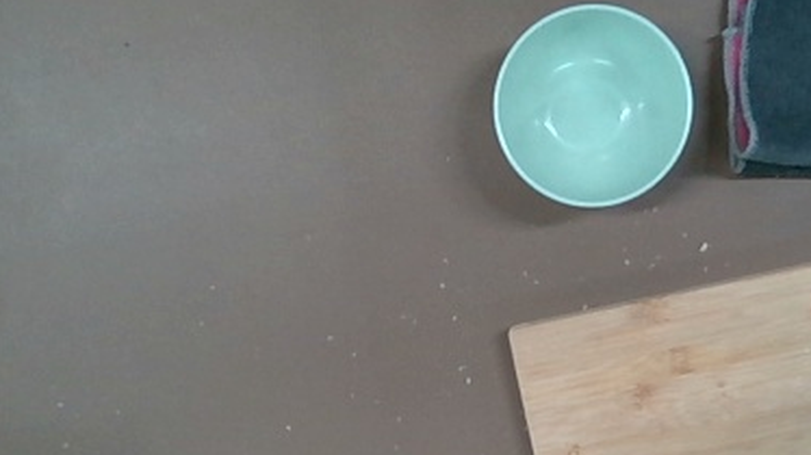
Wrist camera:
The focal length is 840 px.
Operator: Could you estimate how far the mint green bowl is from the camera? If it isn't there, say "n/a".
Robot: approximately 0.54m
Operator: Would you say the can is wider than 0.3m? Write 1 for yes and 0 for no. If it isn't there, say "n/a".
Robot: n/a
Operator: At which pixel can you see the rectangular wooden cutting board, and how far away, in m? If it isn't there, say "n/a".
Robot: (757,432), 0.57m
